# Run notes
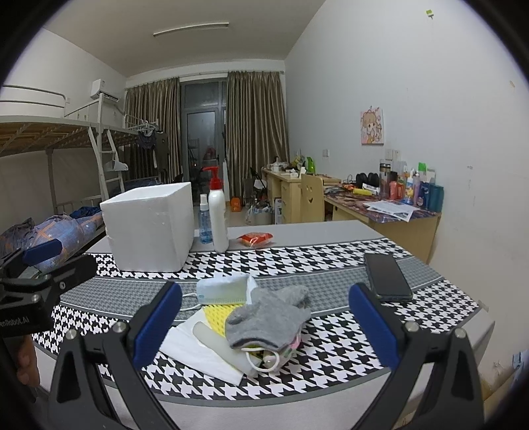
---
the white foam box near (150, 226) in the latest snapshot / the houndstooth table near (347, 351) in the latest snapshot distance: 383 mm
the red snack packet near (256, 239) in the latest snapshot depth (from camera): 491 mm
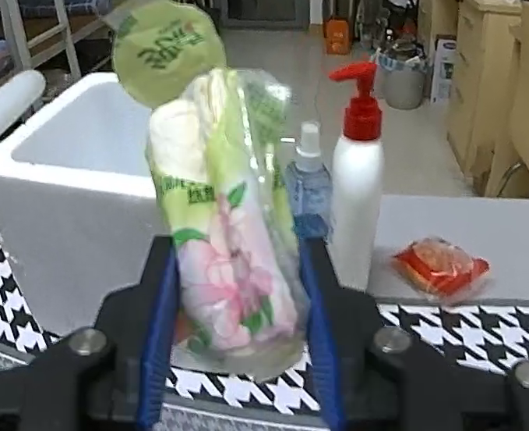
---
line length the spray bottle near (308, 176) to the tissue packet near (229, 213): 305 mm
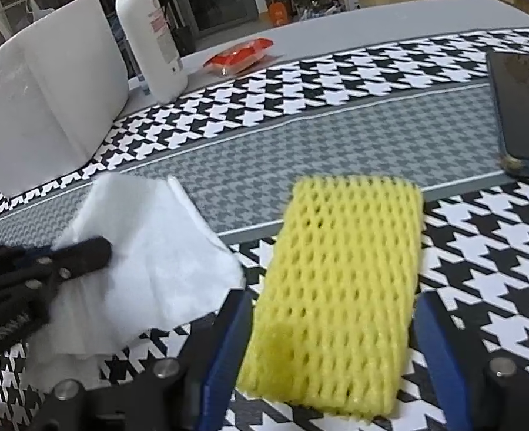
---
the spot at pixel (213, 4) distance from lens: 3451 mm
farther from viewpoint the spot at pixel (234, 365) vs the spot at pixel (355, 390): the spot at pixel (355, 390)
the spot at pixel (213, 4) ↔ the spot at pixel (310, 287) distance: 4076 mm
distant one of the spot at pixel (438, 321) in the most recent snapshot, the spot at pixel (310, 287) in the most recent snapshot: the spot at pixel (310, 287) in the most recent snapshot
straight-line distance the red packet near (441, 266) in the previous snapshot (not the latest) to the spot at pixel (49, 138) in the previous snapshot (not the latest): 339 mm
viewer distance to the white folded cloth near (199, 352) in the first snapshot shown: 199 mm
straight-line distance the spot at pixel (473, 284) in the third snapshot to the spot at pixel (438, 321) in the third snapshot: 62 mm
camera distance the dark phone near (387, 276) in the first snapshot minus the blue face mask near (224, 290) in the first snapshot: 46 mm
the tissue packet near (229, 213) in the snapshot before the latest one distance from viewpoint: 108 mm
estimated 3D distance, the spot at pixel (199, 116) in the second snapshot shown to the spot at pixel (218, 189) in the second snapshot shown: 22 mm
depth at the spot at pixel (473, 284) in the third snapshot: 134 mm
